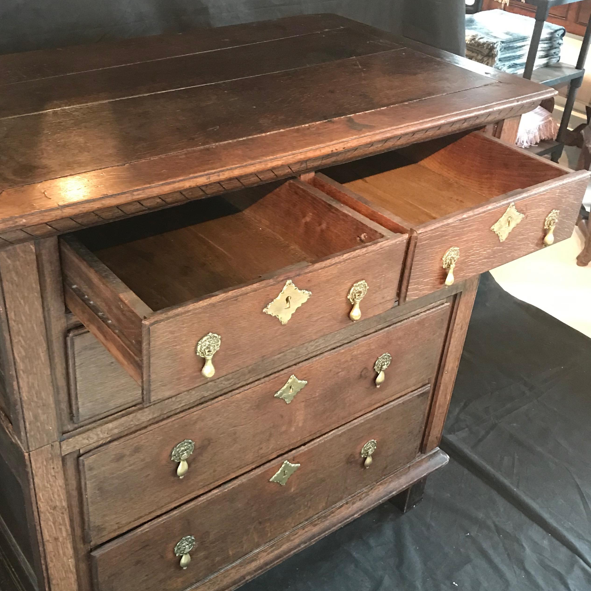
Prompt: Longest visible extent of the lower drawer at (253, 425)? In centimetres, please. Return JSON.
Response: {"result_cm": 69.7}

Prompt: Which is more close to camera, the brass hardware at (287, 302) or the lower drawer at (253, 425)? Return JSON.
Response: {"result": "brass hardware"}

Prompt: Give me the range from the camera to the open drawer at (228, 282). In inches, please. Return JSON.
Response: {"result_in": 74.7}

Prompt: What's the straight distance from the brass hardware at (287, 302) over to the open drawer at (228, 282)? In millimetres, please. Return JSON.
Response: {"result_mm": 199}

